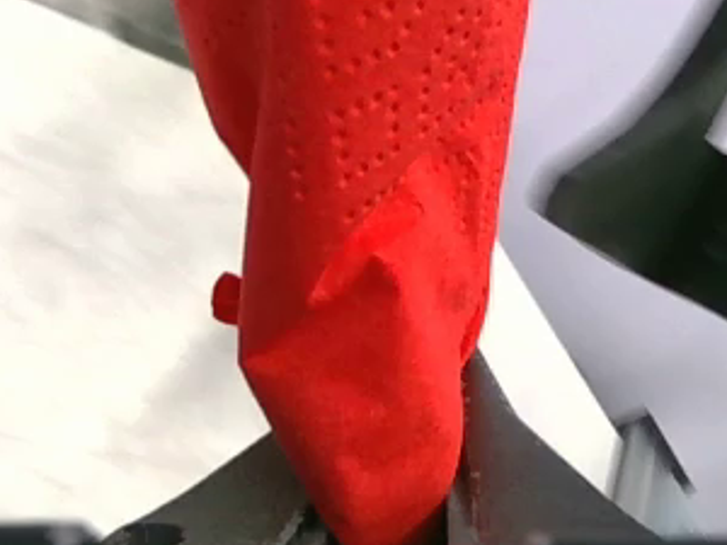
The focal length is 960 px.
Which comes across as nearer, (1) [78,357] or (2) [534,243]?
(1) [78,357]

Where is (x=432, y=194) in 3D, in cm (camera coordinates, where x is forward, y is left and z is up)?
(7.5, -0.6, 0.6)

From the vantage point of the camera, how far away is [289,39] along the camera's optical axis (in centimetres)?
6.7

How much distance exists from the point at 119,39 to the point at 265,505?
1.537 feet

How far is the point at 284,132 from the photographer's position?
0.230 ft

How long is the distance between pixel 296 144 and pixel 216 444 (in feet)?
1.303

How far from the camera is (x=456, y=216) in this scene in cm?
7.9

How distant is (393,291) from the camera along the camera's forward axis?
76 mm

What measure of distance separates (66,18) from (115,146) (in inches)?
2.84

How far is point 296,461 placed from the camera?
3.18 inches

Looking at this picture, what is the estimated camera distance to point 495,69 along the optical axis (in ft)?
0.238

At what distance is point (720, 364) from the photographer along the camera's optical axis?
84.3 centimetres

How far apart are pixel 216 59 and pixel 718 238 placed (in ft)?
0.825

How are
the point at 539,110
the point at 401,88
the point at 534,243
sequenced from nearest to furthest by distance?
1. the point at 401,88
2. the point at 539,110
3. the point at 534,243

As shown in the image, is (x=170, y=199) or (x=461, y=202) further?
(x=170, y=199)

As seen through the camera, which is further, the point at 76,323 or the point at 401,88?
the point at 76,323

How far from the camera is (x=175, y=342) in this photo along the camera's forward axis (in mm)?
457

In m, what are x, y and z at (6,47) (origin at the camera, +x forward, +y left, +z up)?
(0.449, 0.163, 0.104)

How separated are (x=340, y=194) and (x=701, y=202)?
0.835ft

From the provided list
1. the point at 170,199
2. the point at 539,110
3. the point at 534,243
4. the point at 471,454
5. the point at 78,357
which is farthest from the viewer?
the point at 534,243

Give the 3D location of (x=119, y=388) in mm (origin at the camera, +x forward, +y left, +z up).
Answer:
(421, 103, -49)

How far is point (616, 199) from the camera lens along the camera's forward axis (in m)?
0.265

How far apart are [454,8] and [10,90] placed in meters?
0.412
